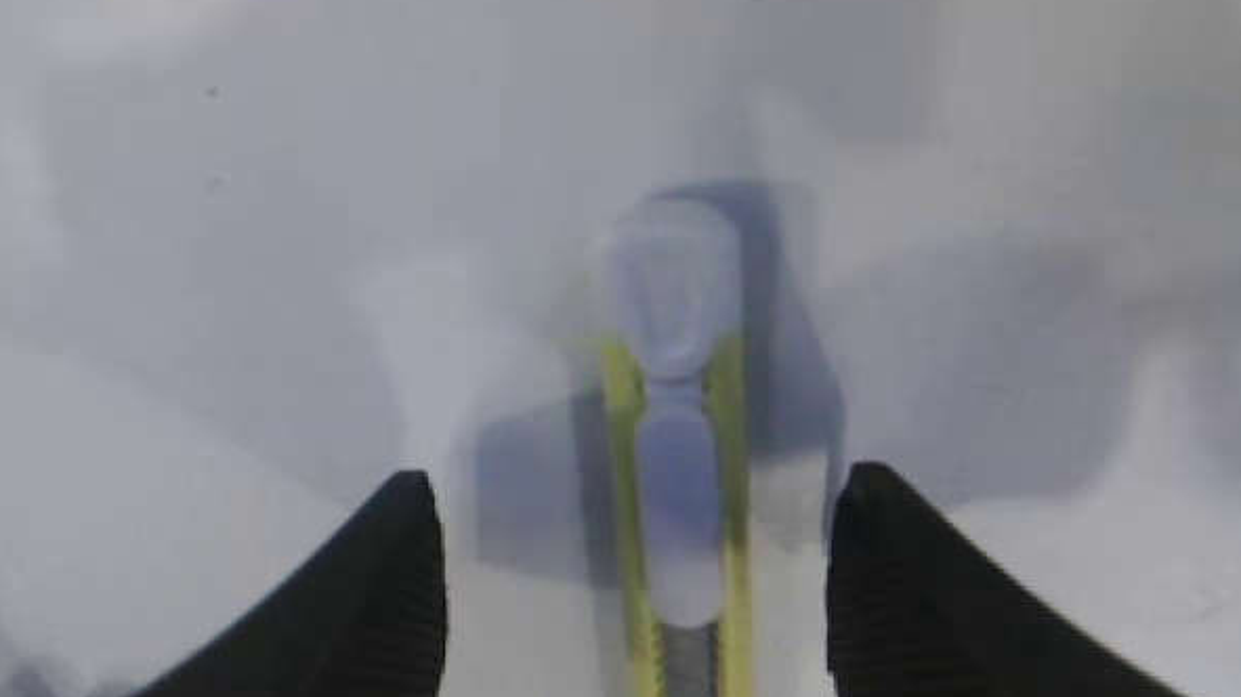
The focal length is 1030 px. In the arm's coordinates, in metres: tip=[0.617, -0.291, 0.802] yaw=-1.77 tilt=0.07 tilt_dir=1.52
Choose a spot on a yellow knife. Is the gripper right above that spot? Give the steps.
Yellow knife: at (677, 656)
Going straight down, the gripper lands at: (628, 497)
Error right in the picture: about 0.007 m
Error up in the picture: about -0.018 m
Picture right, in the arm's axes = (cos(yaw), sin(yaw)) = (cos(-1.77), sin(-1.77)) = (-0.198, -0.980)
Picture up, in the arm's axes = (-sin(yaw), cos(yaw)) = (0.980, -0.198)
Move = error right * picture right + error up * picture up = 0.007 * (-0.198, -0.980) + (-0.018) * (0.980, -0.198) = (-0.019, -0.003) m
Target = tip + move = (0.617, -0.291) + (-0.019, -0.003) = (0.598, -0.294) m
Distance to move = sqrt((-0.019)^2 + (-0.003)^2) = 0.019 m
Lined up (within 0.02 m)? 0.019 < 0.02, so yes
